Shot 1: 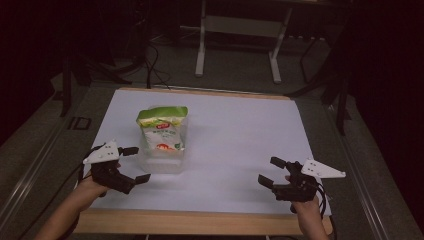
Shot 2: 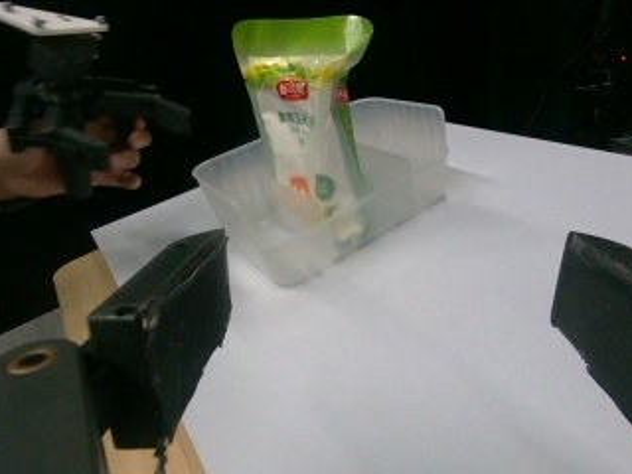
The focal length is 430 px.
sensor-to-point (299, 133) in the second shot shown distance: 40.5 centimetres.
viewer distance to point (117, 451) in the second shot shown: 28.6 centimetres.
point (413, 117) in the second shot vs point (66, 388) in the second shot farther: Point (413, 117) in the second shot.
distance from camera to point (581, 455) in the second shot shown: 20.8 centimetres.
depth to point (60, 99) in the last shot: 36.7 centimetres.
